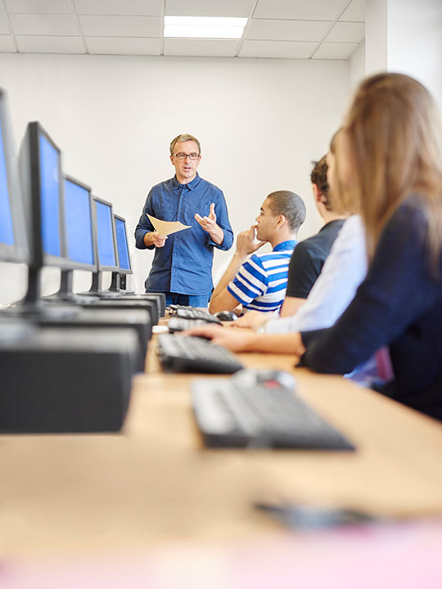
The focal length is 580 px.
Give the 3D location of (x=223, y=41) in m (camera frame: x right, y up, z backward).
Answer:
(0.02, 2.00, -4.57)

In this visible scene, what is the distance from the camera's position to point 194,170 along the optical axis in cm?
355

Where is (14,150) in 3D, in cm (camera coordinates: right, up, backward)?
(-36, 25, -101)

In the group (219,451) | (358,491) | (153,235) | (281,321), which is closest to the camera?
(358,491)

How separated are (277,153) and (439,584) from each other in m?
4.88

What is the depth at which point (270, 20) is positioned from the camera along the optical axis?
13.8 ft

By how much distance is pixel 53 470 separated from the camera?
540mm

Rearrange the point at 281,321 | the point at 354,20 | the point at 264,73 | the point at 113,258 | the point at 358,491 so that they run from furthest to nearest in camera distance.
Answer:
the point at 264,73 → the point at 354,20 → the point at 113,258 → the point at 281,321 → the point at 358,491

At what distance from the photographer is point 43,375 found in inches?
23.6

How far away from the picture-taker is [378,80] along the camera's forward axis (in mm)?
1084

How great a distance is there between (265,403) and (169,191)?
305 cm

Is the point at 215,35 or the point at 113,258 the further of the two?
the point at 215,35

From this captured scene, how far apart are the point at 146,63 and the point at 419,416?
4724 millimetres

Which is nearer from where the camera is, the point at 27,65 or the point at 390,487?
the point at 390,487

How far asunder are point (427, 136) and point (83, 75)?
14.4 ft

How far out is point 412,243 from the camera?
89 cm

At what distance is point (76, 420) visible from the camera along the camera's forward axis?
24.0 inches

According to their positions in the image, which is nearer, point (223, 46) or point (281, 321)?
point (281, 321)

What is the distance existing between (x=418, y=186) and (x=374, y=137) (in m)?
0.12

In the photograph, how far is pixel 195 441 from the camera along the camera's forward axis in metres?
0.62

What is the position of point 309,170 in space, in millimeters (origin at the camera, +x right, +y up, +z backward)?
(764, 1066, -4984)

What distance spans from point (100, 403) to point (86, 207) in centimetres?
122

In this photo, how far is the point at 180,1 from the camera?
3.92 m
